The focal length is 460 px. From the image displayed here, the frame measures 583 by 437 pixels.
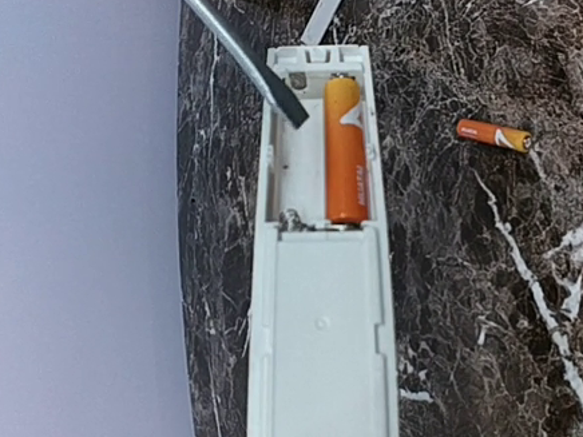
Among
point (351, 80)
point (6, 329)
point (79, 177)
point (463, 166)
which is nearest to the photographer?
point (351, 80)

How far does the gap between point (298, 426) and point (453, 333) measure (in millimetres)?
180

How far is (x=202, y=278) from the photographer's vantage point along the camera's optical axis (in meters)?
0.538

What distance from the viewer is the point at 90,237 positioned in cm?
58.7

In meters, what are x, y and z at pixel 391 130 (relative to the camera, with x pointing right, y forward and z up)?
(0.064, 0.288, 0.057)

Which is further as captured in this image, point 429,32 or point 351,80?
point 429,32

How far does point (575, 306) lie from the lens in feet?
0.582

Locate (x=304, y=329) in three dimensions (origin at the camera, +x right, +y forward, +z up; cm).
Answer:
(0.2, 8.8, -2.2)

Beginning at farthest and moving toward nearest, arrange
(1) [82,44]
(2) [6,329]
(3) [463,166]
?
(1) [82,44]
(2) [6,329]
(3) [463,166]

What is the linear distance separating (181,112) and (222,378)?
38.7 cm

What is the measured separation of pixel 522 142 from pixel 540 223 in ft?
0.132

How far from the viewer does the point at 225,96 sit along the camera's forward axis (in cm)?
51.8

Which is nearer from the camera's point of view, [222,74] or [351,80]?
[351,80]

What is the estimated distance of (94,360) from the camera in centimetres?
54.0

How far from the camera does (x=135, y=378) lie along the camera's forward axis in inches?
22.09

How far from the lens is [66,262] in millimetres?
559

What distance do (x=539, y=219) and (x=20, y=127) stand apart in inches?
25.27

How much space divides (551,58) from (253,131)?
0.308m

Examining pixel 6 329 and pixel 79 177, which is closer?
pixel 6 329

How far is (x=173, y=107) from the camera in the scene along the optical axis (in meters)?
0.715

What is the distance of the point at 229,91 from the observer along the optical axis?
1.675 feet

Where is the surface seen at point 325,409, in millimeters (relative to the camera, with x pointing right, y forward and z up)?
(6, 81, -36)

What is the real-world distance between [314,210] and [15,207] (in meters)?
0.574
